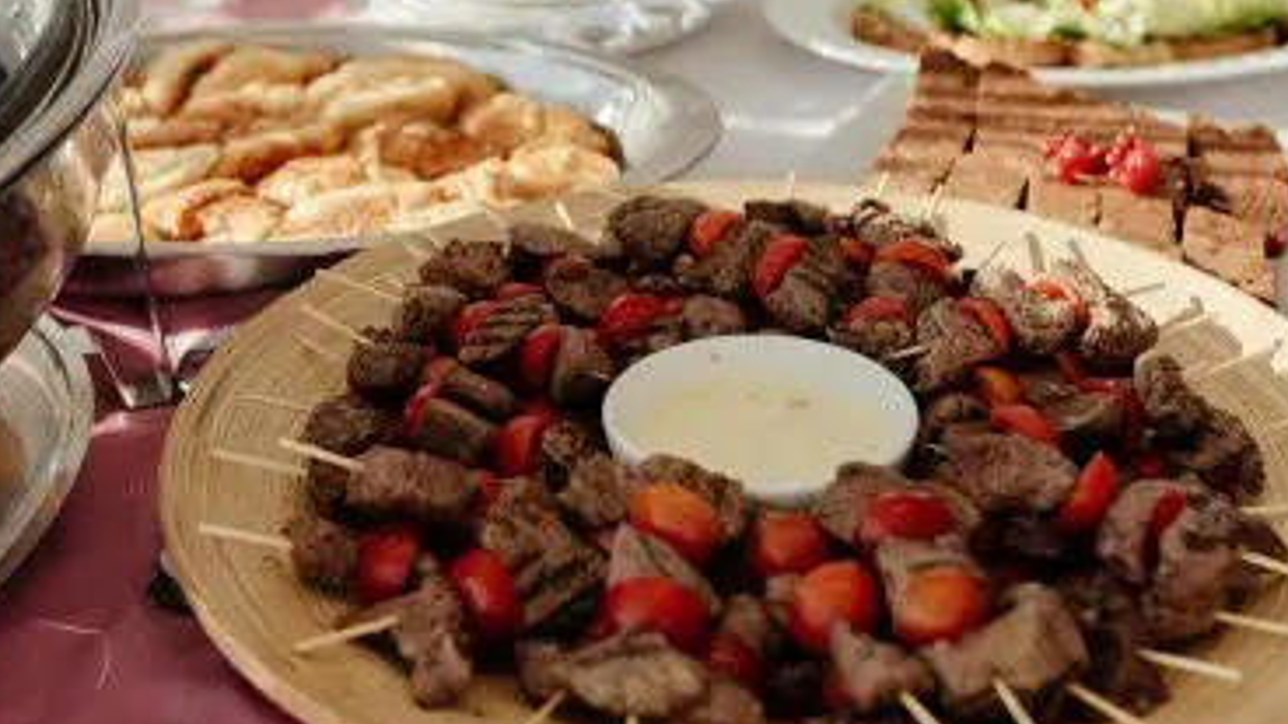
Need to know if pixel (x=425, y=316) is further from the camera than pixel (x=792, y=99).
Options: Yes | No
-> No
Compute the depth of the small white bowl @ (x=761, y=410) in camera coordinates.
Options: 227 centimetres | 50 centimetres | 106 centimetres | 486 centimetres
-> 106 centimetres
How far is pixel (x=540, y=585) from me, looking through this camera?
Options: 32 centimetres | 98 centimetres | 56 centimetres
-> 98 centimetres
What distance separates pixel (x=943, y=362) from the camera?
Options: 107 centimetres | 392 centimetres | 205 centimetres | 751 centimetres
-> 107 centimetres
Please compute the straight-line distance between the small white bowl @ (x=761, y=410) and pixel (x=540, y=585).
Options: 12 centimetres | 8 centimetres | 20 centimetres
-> 12 centimetres
